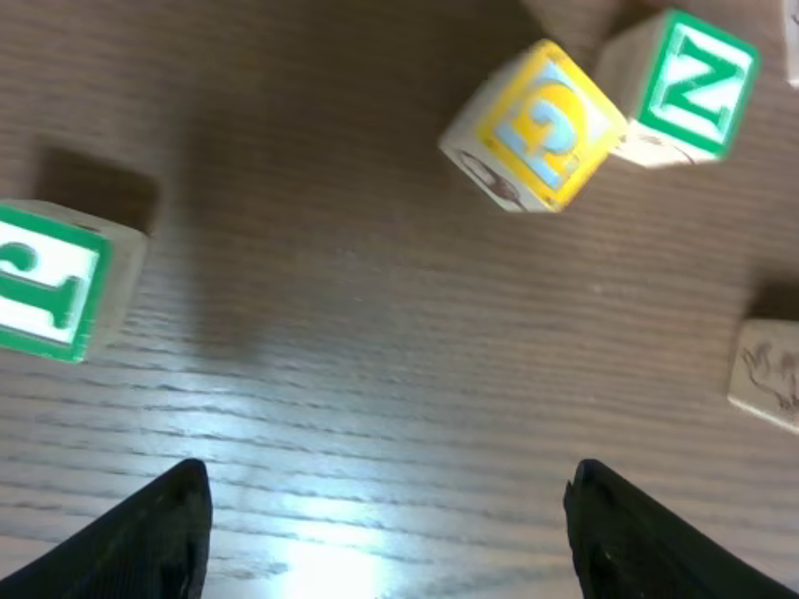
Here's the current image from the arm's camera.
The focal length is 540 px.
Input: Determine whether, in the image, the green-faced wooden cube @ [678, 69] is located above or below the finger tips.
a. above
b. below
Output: a.
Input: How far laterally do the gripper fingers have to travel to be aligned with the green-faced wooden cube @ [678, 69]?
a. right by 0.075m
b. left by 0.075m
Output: a.
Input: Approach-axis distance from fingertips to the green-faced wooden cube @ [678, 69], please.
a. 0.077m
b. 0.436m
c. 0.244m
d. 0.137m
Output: a.
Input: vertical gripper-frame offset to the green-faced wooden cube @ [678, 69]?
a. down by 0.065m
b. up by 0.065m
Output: b.
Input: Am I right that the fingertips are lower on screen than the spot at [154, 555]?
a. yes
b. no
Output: b.
